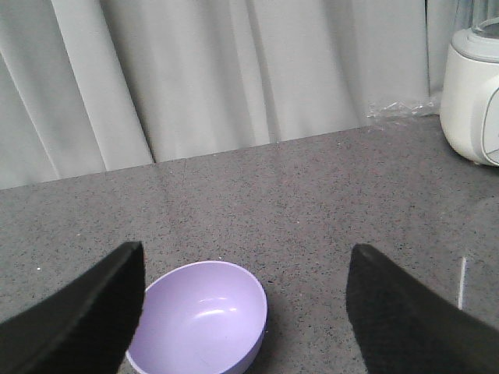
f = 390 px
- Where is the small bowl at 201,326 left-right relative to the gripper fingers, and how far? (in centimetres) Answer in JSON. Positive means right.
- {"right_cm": -4.5}
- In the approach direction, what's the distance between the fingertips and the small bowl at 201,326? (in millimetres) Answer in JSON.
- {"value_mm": 216}
